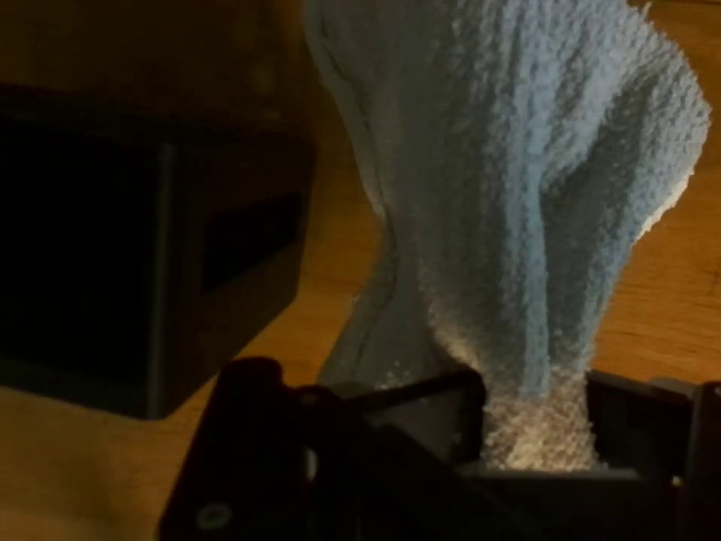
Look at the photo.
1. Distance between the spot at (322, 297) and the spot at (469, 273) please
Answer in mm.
162
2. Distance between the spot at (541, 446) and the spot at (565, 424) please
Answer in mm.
8
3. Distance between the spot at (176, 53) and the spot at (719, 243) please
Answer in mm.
266
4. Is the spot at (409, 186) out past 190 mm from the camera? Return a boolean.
False
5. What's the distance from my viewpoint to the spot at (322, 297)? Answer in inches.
11.1
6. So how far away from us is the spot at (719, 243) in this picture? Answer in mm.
241
